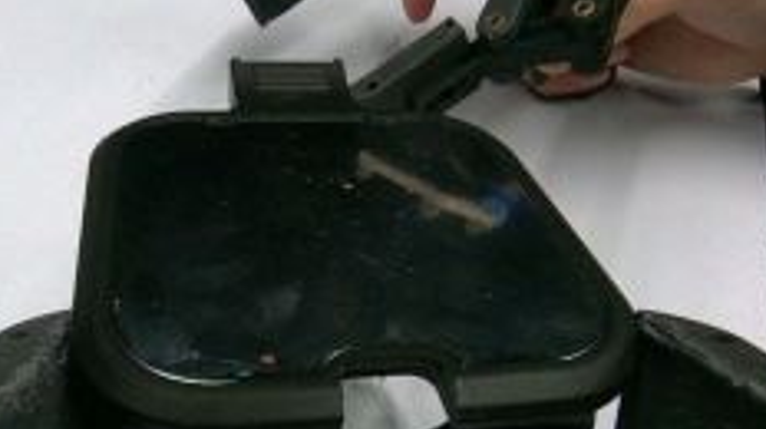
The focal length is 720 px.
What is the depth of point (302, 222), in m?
0.097
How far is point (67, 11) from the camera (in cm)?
31.1
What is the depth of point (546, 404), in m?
0.082
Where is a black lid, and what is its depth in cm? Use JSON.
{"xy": [325, 249], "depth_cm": 9.4}
